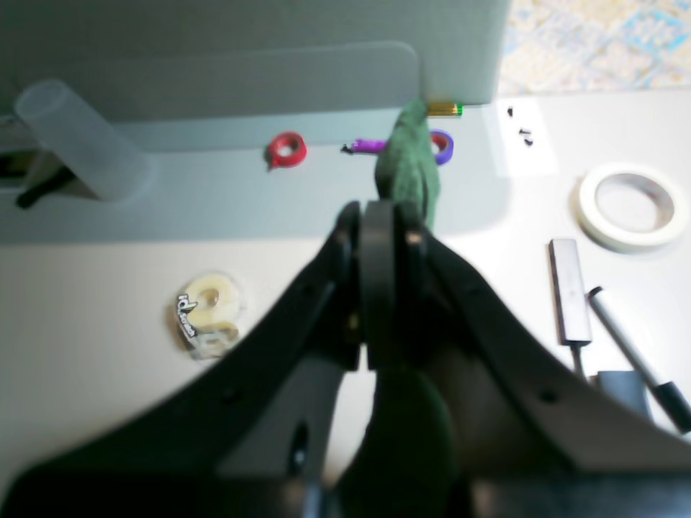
Question: How wide does the masking tape roll seen at [636, 175] measure? Give it in inches. Return JSON.
Answer: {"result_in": 4.9}

Question: what depth is the masking tape roll seen at [636, 175] at
Give it in inches. Return JSON.
Answer: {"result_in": 18.7}

